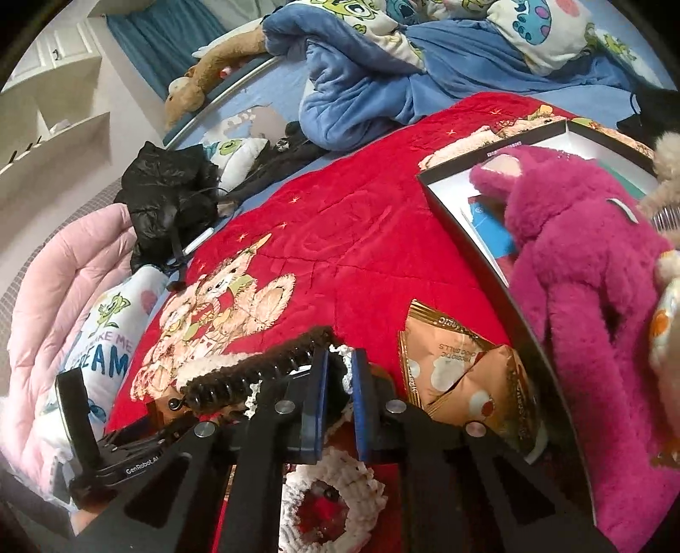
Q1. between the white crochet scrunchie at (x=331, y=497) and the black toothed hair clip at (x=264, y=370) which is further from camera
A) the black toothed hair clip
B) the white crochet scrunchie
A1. A

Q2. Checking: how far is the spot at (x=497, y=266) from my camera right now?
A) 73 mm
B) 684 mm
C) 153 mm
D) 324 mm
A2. C

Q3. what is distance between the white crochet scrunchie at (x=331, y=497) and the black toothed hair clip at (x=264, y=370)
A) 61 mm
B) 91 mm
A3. B

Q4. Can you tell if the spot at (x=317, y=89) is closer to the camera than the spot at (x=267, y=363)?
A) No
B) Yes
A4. A

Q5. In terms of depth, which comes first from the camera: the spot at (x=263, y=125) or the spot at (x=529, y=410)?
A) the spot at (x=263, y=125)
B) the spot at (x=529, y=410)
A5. B

